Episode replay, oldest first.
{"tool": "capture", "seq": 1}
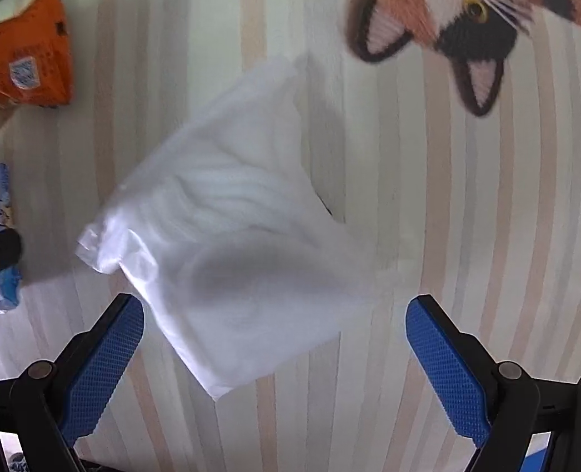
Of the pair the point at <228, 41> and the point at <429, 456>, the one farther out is the point at <429, 456>.
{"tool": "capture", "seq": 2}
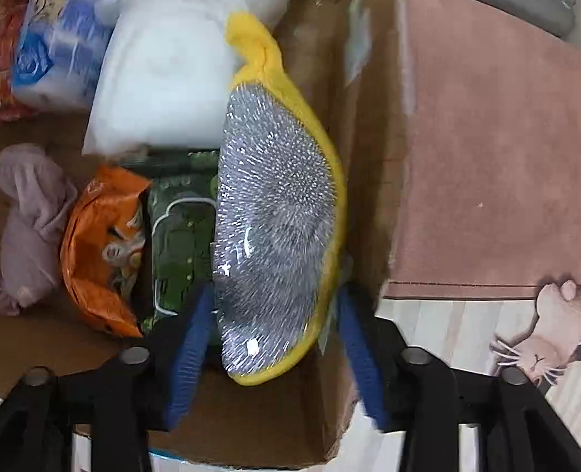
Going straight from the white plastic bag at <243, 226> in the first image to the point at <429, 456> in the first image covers 11.1 in.
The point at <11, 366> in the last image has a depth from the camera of 4.9 in.
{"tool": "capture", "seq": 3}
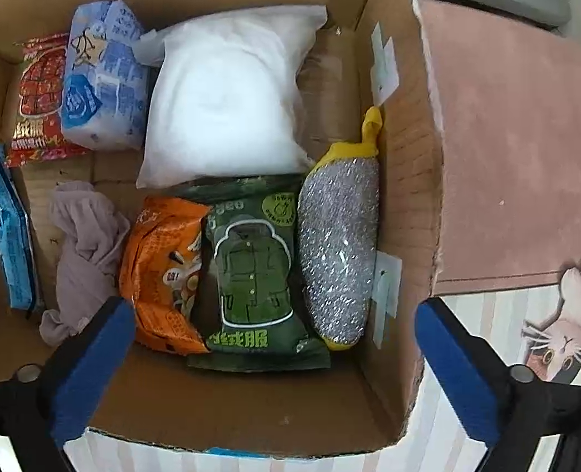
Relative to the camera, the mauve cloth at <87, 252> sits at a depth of 7.9 in.
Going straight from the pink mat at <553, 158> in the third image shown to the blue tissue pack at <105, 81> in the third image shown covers 14.6 in.
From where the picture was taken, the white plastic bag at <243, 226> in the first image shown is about 7.6 in away.
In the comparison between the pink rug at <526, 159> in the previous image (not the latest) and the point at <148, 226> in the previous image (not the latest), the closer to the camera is the point at <148, 226> in the previous image (not the latest).
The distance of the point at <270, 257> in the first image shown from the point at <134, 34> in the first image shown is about 6.5 in.
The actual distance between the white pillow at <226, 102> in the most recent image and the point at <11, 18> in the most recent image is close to 7.9 in.
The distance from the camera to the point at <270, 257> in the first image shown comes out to 7.7 in.
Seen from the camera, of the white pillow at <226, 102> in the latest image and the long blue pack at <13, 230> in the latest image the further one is the long blue pack.
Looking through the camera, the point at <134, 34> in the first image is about 6.9 in away.
